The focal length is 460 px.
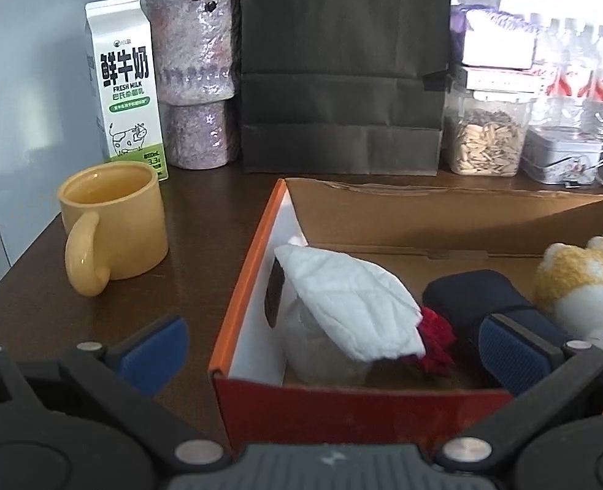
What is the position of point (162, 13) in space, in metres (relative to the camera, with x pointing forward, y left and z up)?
(0.479, 0.171, 0.272)

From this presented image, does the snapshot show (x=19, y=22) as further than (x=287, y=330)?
Yes

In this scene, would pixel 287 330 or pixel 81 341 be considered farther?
pixel 81 341

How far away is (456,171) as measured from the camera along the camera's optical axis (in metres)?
0.578

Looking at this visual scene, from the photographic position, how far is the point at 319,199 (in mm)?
397

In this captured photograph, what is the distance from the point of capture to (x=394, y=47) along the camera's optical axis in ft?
1.657

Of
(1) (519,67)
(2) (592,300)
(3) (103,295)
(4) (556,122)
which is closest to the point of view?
(2) (592,300)

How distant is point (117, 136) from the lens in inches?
19.94

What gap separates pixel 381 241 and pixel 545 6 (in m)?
0.475

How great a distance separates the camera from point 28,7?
0.582 metres

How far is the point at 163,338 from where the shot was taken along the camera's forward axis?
0.405ft

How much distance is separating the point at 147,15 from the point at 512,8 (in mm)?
450

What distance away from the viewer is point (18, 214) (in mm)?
782

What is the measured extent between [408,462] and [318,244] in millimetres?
363

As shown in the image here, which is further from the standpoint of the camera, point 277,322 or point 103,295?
point 103,295

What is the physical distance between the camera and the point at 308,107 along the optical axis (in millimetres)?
550

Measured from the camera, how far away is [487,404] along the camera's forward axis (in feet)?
0.627

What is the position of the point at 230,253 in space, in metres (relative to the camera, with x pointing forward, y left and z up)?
(0.428, 0.066, -0.008)

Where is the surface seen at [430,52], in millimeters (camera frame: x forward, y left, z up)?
(500, -154, 230)

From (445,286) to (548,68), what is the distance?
0.442 m

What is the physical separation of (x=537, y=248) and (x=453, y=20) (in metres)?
0.291

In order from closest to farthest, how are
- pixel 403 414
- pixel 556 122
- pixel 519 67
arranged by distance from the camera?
pixel 403 414 < pixel 519 67 < pixel 556 122

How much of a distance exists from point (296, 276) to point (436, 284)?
0.126 metres
